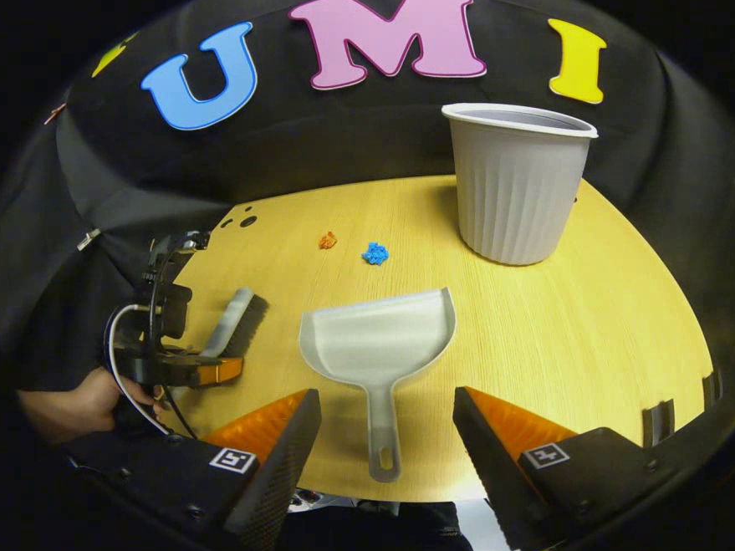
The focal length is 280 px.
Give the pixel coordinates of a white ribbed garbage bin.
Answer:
(518, 185)

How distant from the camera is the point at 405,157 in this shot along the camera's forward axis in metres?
0.585

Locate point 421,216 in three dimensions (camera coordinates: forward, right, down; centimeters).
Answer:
(54.0, 11.1, -14.2)

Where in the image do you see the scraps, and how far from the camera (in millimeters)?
[375,253], 448 millimeters

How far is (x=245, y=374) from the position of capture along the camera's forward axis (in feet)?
1.105

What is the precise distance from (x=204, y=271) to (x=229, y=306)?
0.260m

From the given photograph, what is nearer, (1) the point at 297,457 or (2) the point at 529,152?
(1) the point at 297,457

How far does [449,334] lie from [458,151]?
11.01 inches

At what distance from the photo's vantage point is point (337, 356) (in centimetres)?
33.5

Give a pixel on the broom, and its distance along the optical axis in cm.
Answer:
[236,321], 37.4 cm

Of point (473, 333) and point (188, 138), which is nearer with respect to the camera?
point (473, 333)

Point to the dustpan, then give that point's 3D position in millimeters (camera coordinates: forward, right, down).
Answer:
(378, 335), at (345, 14, 90)

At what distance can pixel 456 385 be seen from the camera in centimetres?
27.1

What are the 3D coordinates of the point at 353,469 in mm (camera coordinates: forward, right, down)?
(217, -20, 239)

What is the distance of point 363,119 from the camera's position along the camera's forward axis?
49.2 cm

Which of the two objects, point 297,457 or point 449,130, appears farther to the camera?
point 449,130

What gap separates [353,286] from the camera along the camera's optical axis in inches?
16.84

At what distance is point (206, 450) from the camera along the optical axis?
0.064 m

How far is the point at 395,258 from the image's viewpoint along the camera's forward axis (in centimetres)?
45.7

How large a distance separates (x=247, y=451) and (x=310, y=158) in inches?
26.69

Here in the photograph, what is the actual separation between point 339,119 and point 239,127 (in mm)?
252
